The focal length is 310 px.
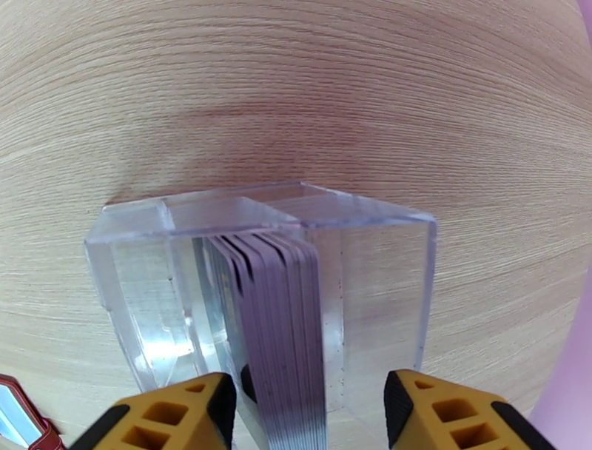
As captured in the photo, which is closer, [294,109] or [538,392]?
[294,109]

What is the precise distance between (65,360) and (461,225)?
24.4 cm

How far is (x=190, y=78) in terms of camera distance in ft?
0.358

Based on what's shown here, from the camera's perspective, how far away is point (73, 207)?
11.3 cm

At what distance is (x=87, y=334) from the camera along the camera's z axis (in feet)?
0.425

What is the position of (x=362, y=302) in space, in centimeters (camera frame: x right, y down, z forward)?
(2.7, 3.3, 14.6)

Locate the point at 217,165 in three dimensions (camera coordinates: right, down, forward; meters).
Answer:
(-0.036, -0.027, 0.121)

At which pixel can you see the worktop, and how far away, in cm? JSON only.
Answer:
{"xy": [296, 75], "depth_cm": 11.6}

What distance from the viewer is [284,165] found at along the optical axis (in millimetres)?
126

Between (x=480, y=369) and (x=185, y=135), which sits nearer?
(x=185, y=135)

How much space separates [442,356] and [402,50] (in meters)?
0.174

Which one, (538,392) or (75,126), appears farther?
(538,392)

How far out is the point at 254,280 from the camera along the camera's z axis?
0.065 meters

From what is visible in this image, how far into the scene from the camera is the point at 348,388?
0.162 m

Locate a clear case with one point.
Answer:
(385, 297)

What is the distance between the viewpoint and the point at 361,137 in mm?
128

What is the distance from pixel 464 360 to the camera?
0.177 metres

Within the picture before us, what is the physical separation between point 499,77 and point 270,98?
126mm
